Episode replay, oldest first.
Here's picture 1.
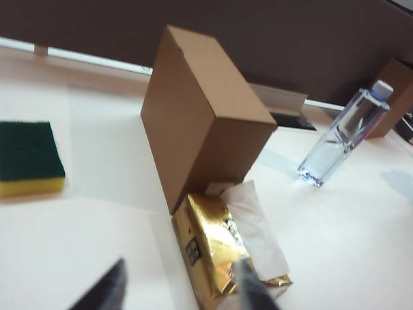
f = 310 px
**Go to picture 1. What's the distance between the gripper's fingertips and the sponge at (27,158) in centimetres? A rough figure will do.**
35 centimetres

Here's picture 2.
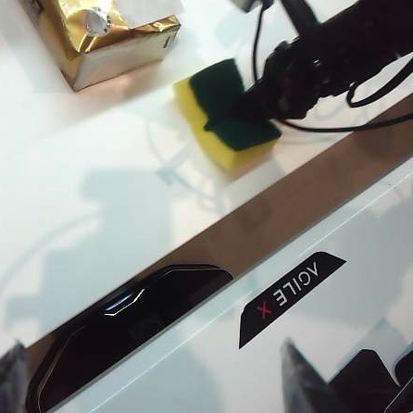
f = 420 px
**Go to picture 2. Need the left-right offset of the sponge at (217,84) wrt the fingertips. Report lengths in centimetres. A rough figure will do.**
right: 3 centimetres

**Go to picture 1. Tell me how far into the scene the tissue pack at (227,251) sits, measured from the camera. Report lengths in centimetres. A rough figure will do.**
35 centimetres

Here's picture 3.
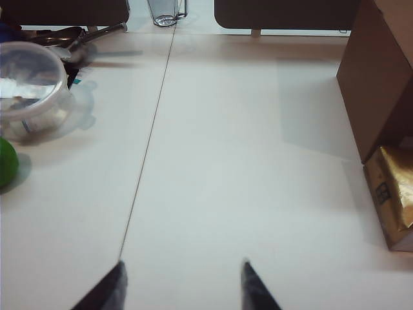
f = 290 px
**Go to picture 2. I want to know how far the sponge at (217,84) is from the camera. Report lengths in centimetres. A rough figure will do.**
41 centimetres

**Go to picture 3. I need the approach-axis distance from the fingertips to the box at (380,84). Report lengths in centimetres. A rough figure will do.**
36 centimetres

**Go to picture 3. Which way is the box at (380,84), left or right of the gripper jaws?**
right

